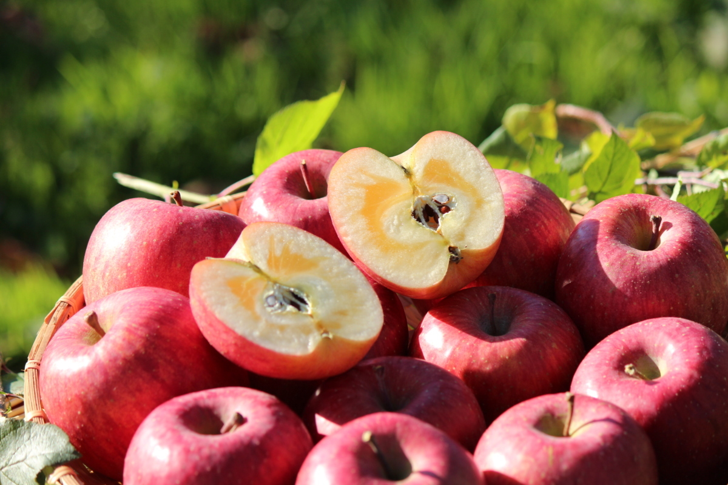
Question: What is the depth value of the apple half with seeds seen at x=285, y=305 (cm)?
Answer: About 42.7 centimeters.

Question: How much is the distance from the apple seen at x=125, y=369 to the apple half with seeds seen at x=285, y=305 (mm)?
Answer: Approximately 69 millimeters.

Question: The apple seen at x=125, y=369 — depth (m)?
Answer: Its depth is about 0.422 meters.

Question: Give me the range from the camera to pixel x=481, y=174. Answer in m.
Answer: The depth is 0.476 meters.

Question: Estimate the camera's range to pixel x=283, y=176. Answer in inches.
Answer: Roughly 21.8 inches.

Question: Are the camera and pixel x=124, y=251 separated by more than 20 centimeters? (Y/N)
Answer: Y

